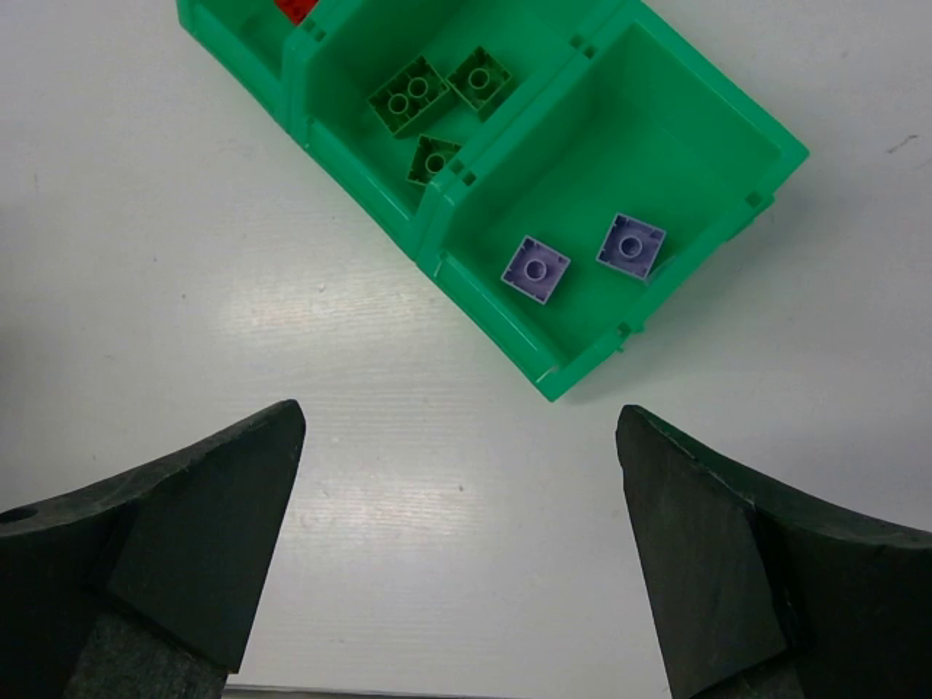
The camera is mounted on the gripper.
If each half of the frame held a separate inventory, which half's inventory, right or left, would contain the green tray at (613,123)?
right
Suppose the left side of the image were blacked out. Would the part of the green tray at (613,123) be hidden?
no
